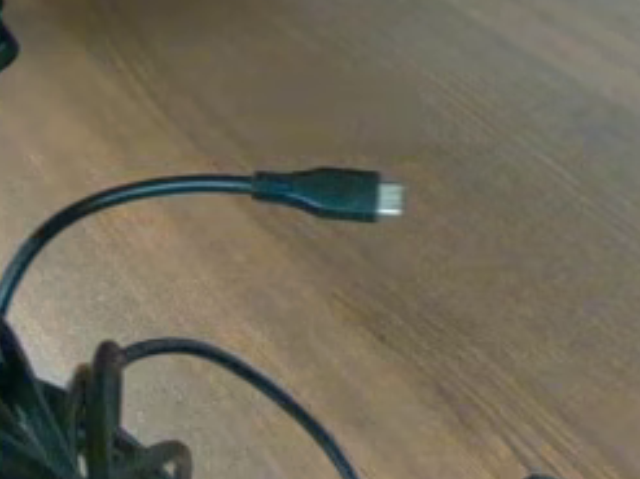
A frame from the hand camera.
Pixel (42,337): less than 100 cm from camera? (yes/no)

yes

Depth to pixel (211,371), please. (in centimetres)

Approximately 52.5 cm.

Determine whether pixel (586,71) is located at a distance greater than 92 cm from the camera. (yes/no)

no

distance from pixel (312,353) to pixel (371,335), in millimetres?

I get 39 mm.

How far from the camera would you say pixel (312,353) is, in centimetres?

Its depth is about 52.9 cm.

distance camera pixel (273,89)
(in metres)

Around 0.690 m.

